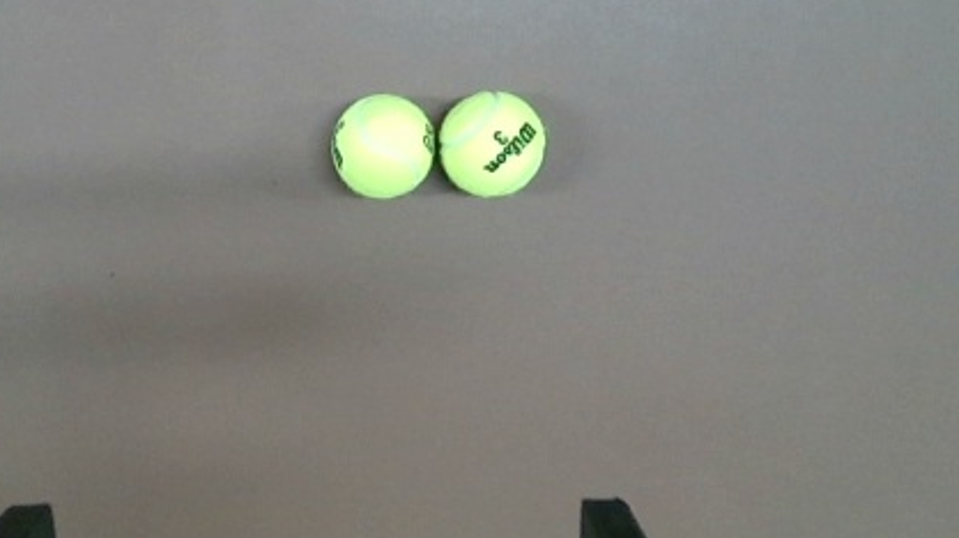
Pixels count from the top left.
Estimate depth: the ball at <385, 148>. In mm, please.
557 mm

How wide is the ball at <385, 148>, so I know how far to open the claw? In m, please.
0.064 m

